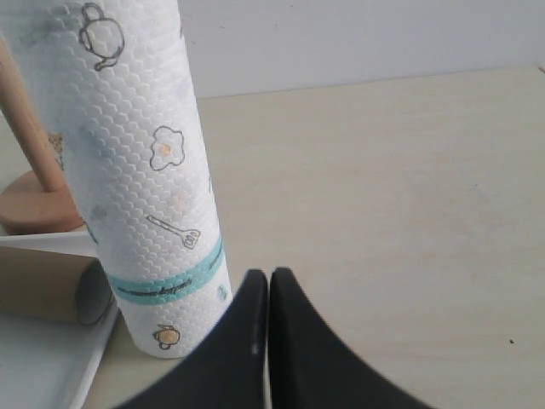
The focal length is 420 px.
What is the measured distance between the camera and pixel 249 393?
62mm

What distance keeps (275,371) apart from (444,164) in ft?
1.316

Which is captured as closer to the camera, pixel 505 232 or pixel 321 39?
pixel 505 232

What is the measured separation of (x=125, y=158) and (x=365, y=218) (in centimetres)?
24.6

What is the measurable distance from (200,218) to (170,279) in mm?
43

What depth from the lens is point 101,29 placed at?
0.175 meters

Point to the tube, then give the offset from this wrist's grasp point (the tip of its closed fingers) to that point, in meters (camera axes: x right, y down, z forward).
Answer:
(43, 290), offset (-0.168, 0.045, 0.193)

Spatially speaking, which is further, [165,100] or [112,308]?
[112,308]

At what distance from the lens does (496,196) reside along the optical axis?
39.3 cm

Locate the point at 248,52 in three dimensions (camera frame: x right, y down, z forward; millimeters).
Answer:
(-34, -200, 622)

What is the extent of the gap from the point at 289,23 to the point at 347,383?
23.22 inches

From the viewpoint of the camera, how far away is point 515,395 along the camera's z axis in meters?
0.249

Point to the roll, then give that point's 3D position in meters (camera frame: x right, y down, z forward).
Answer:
(137, 163), at (-0.067, -0.012, 0.212)

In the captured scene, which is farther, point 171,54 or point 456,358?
point 456,358

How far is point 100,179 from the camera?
0.706 feet

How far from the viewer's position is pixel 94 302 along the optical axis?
1.078 feet

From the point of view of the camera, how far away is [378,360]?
0.912 ft

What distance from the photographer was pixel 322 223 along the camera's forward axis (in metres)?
0.393

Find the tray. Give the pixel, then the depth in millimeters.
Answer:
(43, 367), 306 millimeters

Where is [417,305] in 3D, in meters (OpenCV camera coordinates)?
(0.107, 0.086, 0.308)
